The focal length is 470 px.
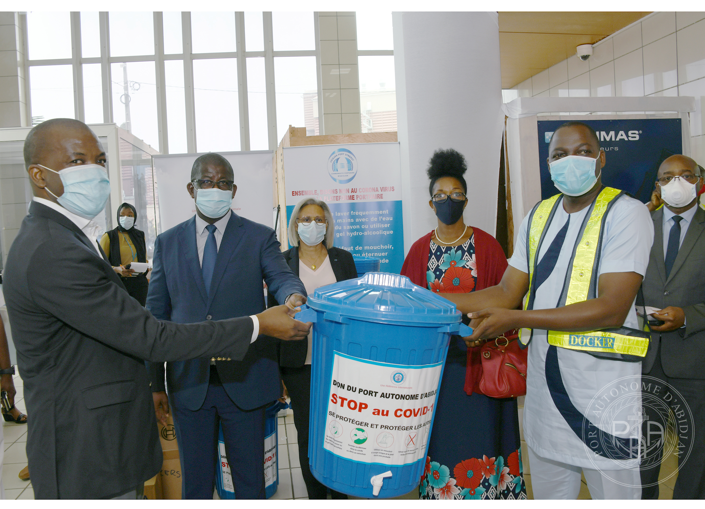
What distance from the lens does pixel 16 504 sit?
49.4 inches

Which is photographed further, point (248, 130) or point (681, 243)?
point (248, 130)

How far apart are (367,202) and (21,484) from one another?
2927 millimetres

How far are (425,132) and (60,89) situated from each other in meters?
8.02

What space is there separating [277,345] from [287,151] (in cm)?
179

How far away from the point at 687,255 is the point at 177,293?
2.37 m

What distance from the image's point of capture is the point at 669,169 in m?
2.52

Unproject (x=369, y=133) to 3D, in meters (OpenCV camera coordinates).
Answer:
(0.13, -0.93, 3.60)

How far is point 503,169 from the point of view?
3383mm

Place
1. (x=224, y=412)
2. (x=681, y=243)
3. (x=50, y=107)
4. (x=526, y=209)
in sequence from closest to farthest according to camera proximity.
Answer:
(x=224, y=412)
(x=681, y=243)
(x=526, y=209)
(x=50, y=107)

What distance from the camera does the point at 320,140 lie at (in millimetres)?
3711

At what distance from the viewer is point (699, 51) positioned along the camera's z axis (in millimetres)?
3707

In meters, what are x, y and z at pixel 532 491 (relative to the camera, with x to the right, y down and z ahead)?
(0.76, 1.00, 1.98)

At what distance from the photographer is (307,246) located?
8.75 feet

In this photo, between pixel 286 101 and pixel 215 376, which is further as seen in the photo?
pixel 286 101

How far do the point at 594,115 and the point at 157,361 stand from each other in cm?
323

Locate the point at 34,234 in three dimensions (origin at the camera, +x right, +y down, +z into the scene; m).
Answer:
(-0.84, -0.05, 1.24)

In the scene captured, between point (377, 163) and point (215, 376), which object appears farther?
point (377, 163)

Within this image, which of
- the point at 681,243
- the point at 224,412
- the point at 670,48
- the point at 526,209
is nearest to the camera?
the point at 224,412

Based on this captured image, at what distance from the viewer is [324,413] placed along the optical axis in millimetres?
1335

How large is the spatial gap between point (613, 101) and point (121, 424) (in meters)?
3.52

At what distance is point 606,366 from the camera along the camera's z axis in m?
1.55

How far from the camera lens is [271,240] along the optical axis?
2.00 metres
